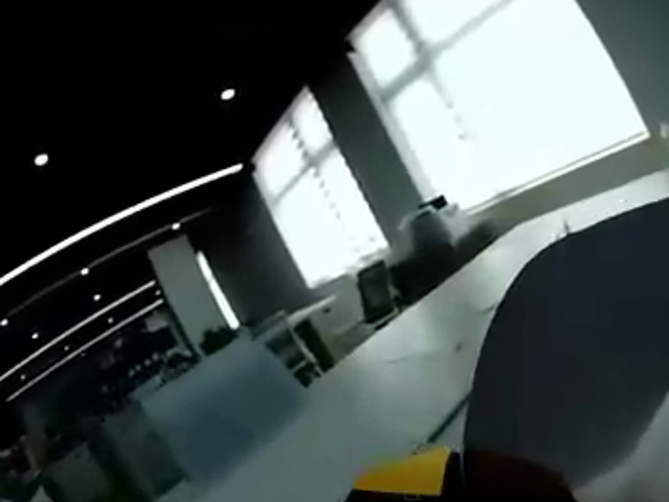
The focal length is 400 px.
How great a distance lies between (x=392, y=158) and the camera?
3096mm

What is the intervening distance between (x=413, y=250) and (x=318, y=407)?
2.28 meters

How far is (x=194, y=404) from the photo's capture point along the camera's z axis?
520 mm

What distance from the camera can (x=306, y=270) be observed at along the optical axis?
4.81m

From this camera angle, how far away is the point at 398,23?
2605mm

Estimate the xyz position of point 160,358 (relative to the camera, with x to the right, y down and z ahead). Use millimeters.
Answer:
(-2494, 1403, 5091)

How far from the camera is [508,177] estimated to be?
242.8 centimetres

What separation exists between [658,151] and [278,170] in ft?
12.18

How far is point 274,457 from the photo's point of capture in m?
0.41

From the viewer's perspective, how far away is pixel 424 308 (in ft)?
4.50

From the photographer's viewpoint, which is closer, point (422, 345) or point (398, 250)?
point (422, 345)

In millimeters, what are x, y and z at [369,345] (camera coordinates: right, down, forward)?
(112, 313, 1320)

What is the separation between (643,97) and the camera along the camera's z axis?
5.121 ft

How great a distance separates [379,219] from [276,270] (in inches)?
91.49

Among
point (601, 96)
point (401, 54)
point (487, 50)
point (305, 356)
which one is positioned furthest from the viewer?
point (305, 356)

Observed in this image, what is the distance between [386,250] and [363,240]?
0.29 meters

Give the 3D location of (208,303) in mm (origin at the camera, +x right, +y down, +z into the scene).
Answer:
(-1793, 691, 5402)

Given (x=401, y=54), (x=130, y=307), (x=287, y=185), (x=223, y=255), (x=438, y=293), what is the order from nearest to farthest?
(x=438, y=293) → (x=401, y=54) → (x=287, y=185) → (x=130, y=307) → (x=223, y=255)

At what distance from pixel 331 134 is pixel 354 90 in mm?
513

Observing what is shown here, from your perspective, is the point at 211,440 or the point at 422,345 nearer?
the point at 211,440

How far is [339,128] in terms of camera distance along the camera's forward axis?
341.5 centimetres

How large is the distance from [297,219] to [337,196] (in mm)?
834

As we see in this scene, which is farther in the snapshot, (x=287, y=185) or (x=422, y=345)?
(x=287, y=185)
